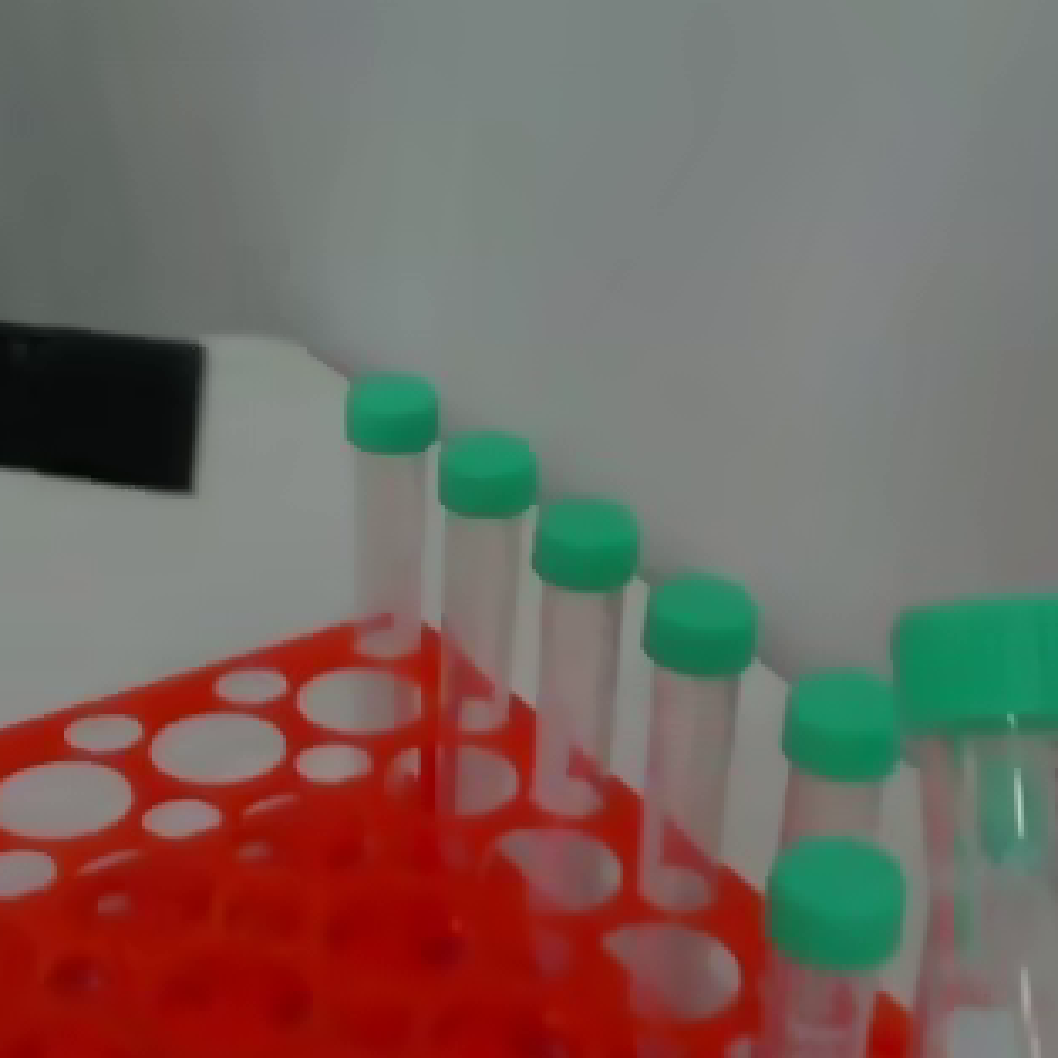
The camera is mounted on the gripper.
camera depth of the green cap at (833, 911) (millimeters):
296
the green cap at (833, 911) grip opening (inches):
0.8
